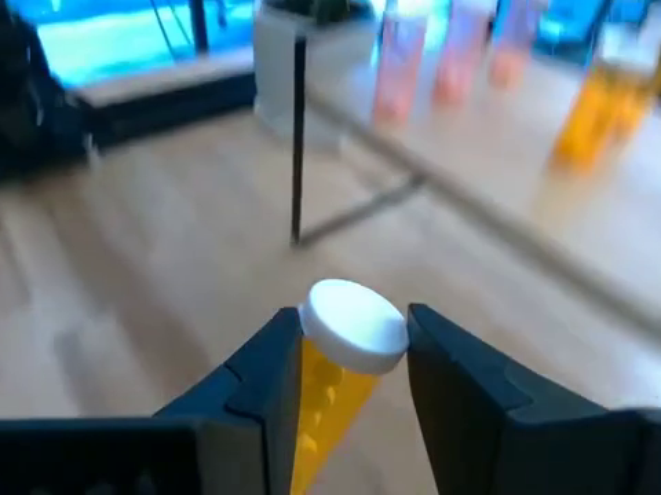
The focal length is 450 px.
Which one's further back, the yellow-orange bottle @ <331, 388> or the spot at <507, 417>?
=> the yellow-orange bottle @ <331, 388>
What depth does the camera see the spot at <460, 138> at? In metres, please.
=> approx. 0.266 m
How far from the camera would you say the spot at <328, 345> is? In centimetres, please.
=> approx. 9.6 cm
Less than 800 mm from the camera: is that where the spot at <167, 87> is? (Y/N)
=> Y
